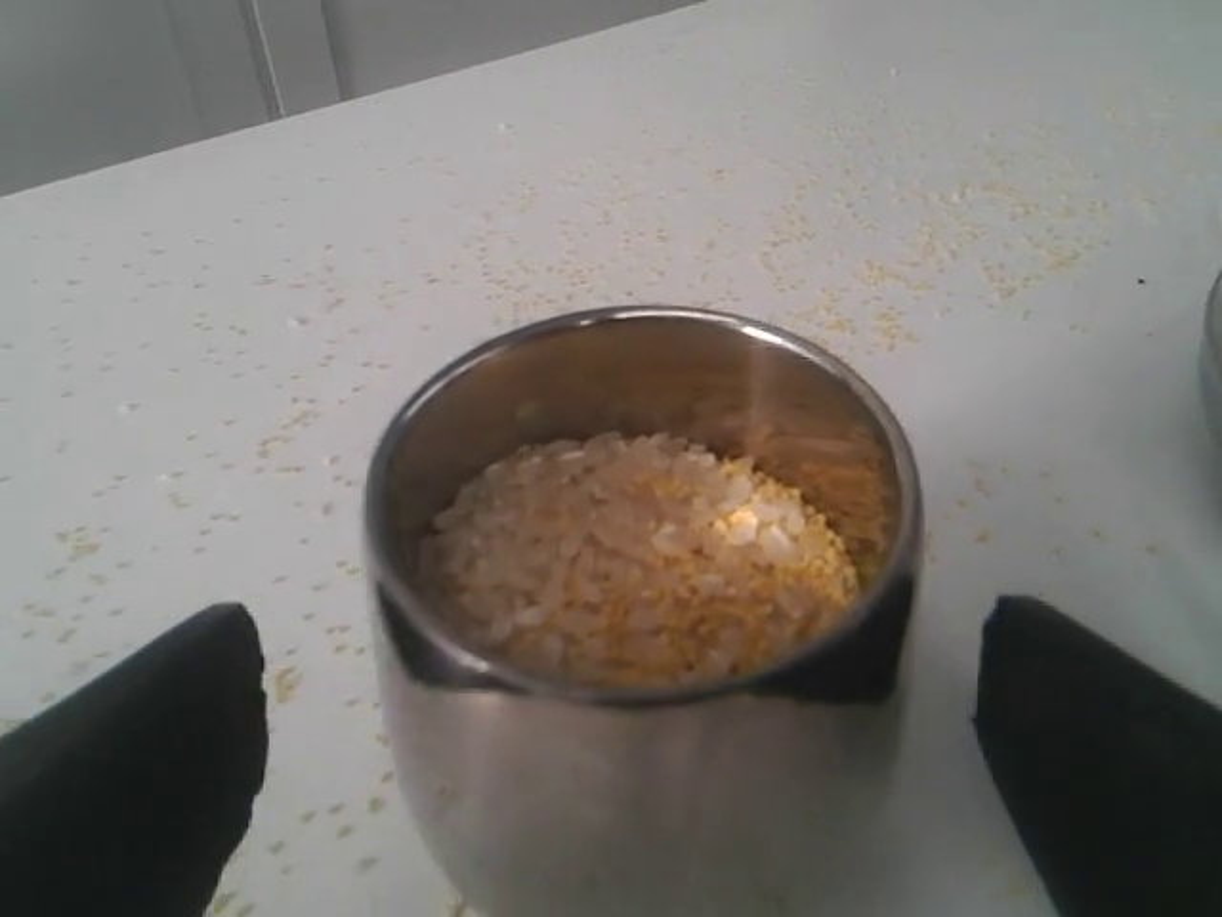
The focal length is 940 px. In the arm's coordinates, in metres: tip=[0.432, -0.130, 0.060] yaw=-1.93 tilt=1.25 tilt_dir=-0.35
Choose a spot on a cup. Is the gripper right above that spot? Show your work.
Cup: pixel (652, 784)
Where the gripper would land: (622, 669)
Gap right in the image ≈ 0.002 m
Gap up in the image ≈ -0.020 m
Image right, in the arm's axes = (cos(yaw), sin(yaw)) = (cos(-1.93), sin(-1.93)) = (-0.352, -0.936)
Image up, in the arm's axes = (-sin(yaw), cos(yaw)) = (0.936, -0.352)
Move = gap right × image right + gap up × image up = 0.002 × (-0.352, -0.936) + (-0.020) × (0.936, -0.352) = (-0.019, 0.005) m
New position = tip + move = (0.432, -0.130) + (-0.019, 0.005) = (0.413, -0.125) m
Length of the move = √((-0.019)² + 0.005²) = 0.01965 m
Lined up (within 0.02 m)? 0.01965 < 0.02, so yes
